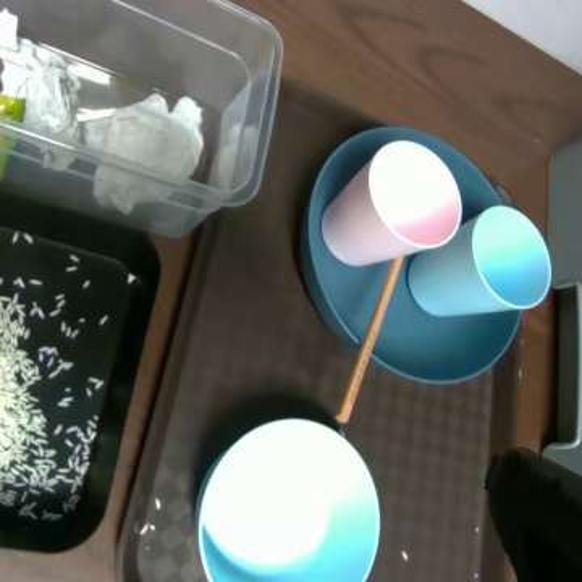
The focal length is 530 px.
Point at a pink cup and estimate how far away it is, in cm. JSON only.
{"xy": [392, 215], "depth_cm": 35.5}
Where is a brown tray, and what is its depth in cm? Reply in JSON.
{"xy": [259, 362], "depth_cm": 37.8}
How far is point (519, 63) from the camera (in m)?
0.576
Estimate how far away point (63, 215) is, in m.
0.338
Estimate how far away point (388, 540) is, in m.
0.382
